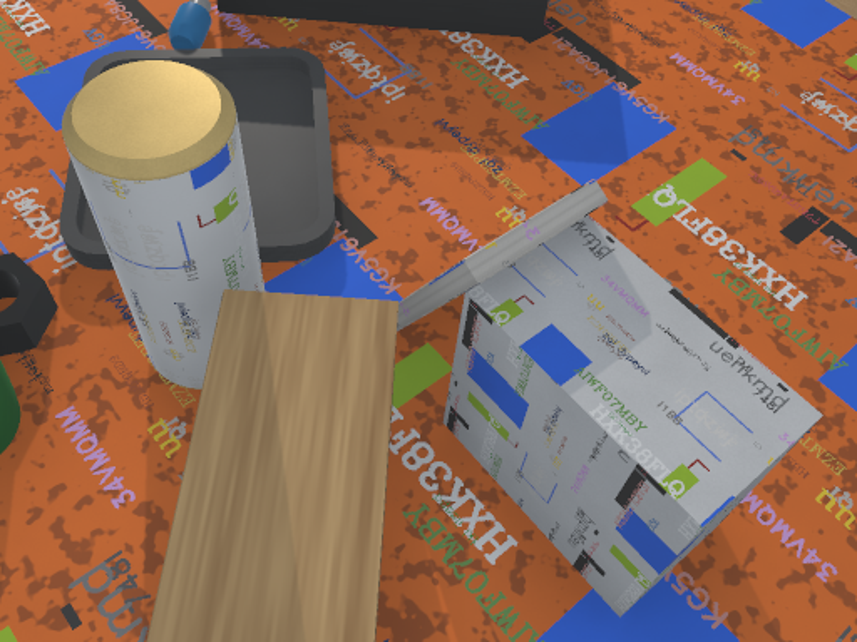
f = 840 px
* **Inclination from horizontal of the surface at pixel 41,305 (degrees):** 89
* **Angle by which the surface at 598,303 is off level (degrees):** 0
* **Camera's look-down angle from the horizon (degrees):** 55
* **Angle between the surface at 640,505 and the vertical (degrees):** 0
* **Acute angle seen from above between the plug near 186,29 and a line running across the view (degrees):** 83
